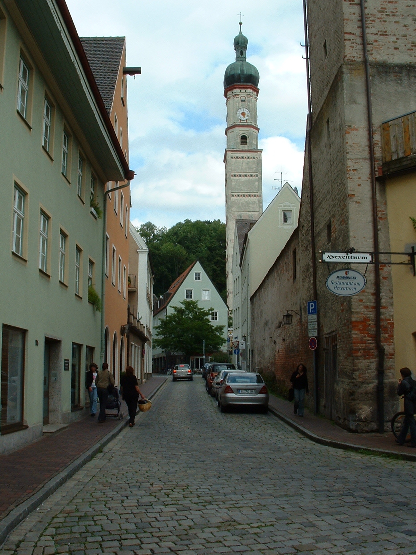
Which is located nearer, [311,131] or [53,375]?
[53,375]

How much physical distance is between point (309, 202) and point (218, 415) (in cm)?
730

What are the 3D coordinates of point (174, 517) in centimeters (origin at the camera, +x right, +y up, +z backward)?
(-36, -258, -652)

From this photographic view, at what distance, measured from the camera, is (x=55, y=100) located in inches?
567

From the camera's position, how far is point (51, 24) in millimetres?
11422

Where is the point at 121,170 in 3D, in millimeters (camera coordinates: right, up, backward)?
(-2931, 3627, -20609)

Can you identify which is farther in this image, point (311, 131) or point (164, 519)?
point (311, 131)

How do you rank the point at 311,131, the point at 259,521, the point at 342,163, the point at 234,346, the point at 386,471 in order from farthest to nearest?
1. the point at 234,346
2. the point at 311,131
3. the point at 342,163
4. the point at 386,471
5. the point at 259,521

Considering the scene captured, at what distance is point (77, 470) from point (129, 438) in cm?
426

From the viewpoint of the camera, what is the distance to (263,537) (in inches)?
225

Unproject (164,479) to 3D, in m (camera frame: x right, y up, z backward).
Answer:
(-0.64, -2.93, -8.78)

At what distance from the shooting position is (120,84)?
25219 millimetres

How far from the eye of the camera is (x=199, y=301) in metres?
75.8

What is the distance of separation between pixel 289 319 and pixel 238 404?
3.99 m

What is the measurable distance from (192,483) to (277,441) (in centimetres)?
510

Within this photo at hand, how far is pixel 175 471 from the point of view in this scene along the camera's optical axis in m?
9.43

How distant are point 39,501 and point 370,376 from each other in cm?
852

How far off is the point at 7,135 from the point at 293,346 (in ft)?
47.5

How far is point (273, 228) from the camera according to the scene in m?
43.8

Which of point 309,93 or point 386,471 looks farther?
point 309,93

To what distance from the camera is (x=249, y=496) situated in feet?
24.7

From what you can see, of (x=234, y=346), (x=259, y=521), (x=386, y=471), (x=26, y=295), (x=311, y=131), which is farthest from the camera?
(x=234, y=346)

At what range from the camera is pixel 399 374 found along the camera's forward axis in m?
13.4
